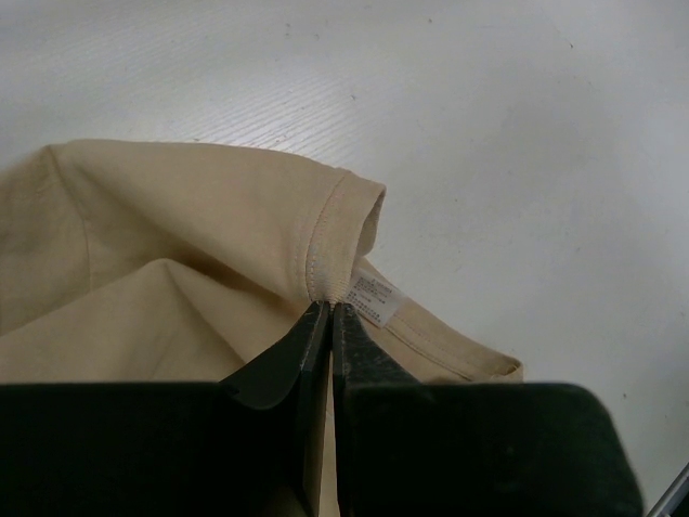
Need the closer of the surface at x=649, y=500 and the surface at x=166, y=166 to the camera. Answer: the surface at x=166, y=166
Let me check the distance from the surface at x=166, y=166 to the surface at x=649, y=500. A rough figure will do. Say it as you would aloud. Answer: thirty-eight centimetres
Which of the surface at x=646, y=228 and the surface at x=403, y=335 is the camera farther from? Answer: the surface at x=646, y=228
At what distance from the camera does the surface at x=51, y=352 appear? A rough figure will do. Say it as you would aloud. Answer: nineteen centimetres
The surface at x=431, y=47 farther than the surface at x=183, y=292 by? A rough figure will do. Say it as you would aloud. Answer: nine centimetres
